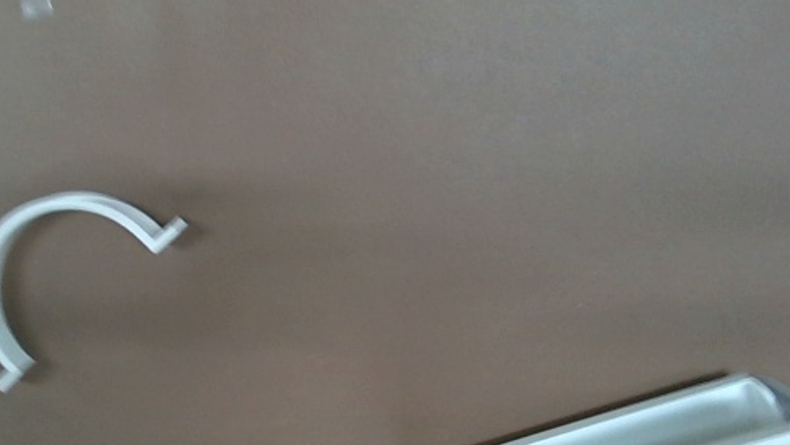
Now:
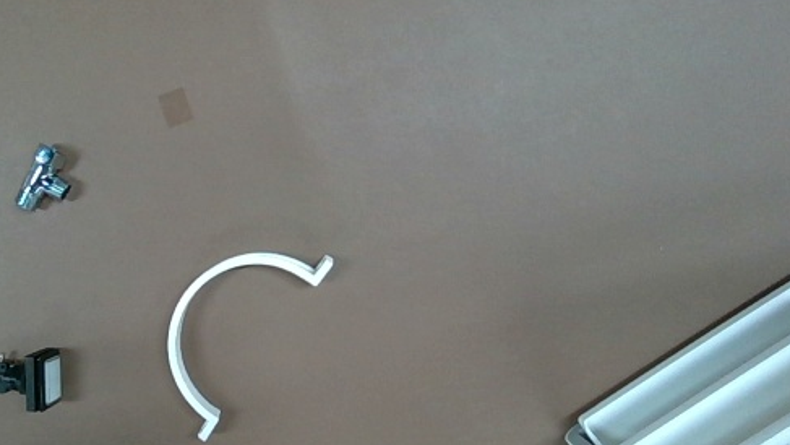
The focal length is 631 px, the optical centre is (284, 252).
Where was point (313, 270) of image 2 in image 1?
[157, 233]
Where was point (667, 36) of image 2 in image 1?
[664, 49]
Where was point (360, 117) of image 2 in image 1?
[255, 61]
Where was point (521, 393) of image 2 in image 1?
[371, 425]
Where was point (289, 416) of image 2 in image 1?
[105, 385]
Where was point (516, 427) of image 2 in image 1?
out of view
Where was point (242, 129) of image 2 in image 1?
[109, 41]
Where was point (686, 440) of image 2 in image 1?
out of view
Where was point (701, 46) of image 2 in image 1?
[703, 73]
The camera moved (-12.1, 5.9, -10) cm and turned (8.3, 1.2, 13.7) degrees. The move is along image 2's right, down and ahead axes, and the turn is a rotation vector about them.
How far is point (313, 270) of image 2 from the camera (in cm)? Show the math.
In image 1: (157, 233)
Lens distortion: small
Without the rotation = (157, 233) rotated by (-8.3, -1.2, -13.7) degrees = (152, 357)
Shift in x = 152 - 313 = -161 px
Pixels from centre = 152 - 284 = -132 px
Depth = (focal length * move right - pixels from centre * move ahead) / shift = (631 * (-12.1) - (-132) * (-10)) / (-161) = (-7635.1 - 1320) / (-161) = -8955.1 / (-161) = 55.6 cm
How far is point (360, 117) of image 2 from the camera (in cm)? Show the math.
In image 1: (255, 61)
Lens distortion: small
Without the rotation = (255, 61) rotated by (-8.3, -1.2, -13.7) degrees = (210, 169)
Shift in x = 210 - 360 = -150 px
Pixels from centre = 210 - 284 = -74 px
Depth = (focal length * move right - pixels from centre * move ahead) / shift = (631 * (-12.1) - (-74) * (-10)) / (-150) = (-7635.1 - 740) / (-150) = -8375.1 / (-150) = 55.8 cm
